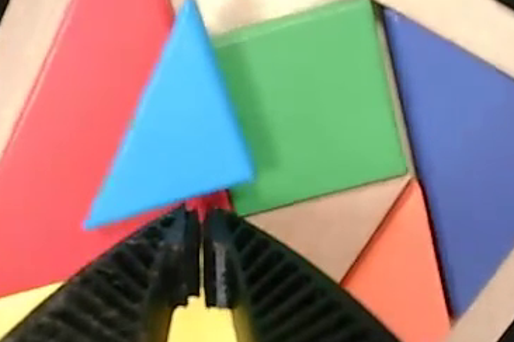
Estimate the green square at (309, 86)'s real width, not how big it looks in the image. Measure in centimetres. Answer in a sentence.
I'd estimate 3.1 centimeters.
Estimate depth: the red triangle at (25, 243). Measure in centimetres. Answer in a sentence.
The depth is 13.5 centimeters.
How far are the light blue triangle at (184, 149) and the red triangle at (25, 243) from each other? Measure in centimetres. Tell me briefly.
roughly 4.1 centimeters
